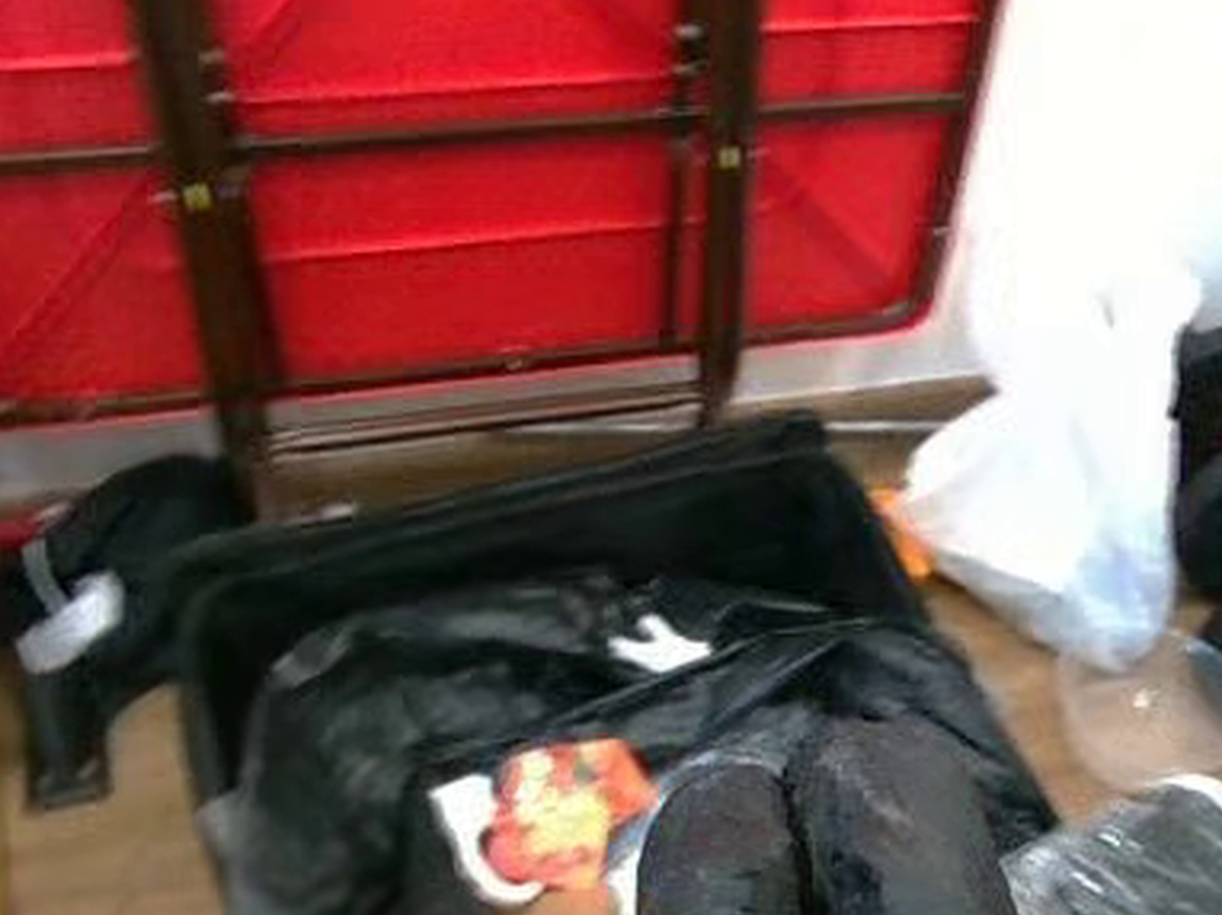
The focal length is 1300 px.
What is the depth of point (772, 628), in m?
0.918
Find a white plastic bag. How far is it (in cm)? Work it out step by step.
Location: (1041, 497)
Endpoints: (1017, 625), (1108, 269)
Span in the image = sqrt((1108 - 1017)^2 + (625 - 269)^2) = 367 px
Actual span: about 33.4 cm
Depth = focal length * actual span / span in the image = 1300 * 33.4 / 367 = 118.3 cm
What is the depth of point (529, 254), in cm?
104.2
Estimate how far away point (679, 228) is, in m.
1.052
